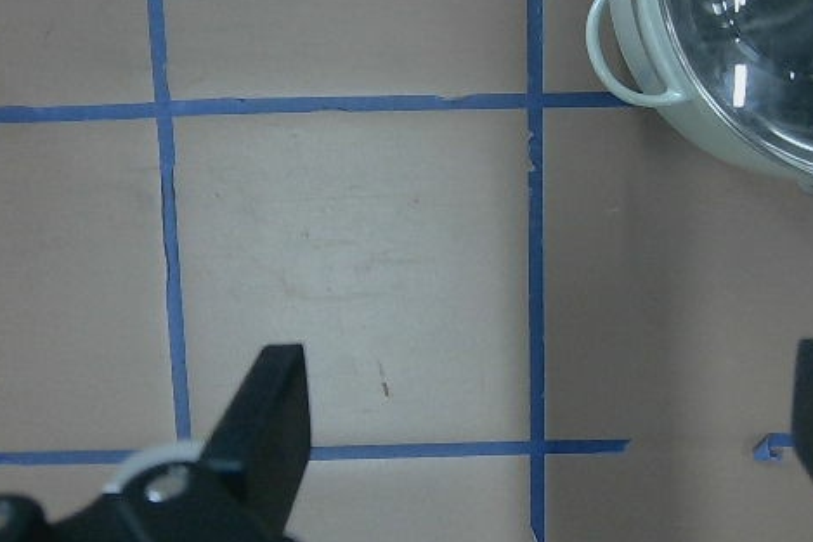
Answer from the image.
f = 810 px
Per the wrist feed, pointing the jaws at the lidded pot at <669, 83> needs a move up.
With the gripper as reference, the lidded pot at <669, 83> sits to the right.
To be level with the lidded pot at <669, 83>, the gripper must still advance 26.2 cm.
